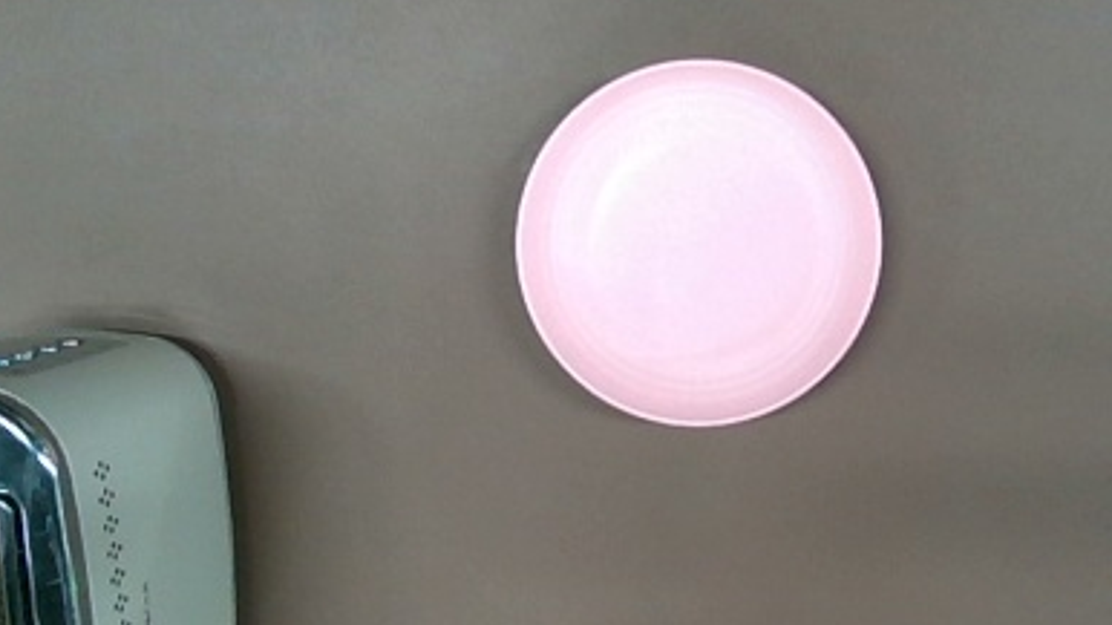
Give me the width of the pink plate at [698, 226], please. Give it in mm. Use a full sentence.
The pink plate at [698, 226] has a width of 199 mm.

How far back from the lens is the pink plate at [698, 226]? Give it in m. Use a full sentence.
The range from the camera to the pink plate at [698, 226] is 0.625 m.

